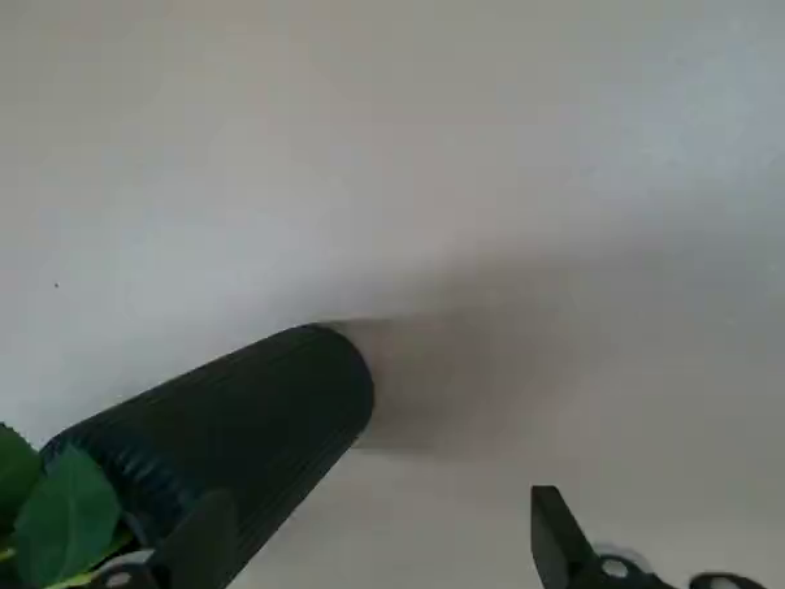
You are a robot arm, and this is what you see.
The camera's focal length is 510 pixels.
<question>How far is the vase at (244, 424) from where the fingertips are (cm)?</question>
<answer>Approximately 10.9 cm</answer>
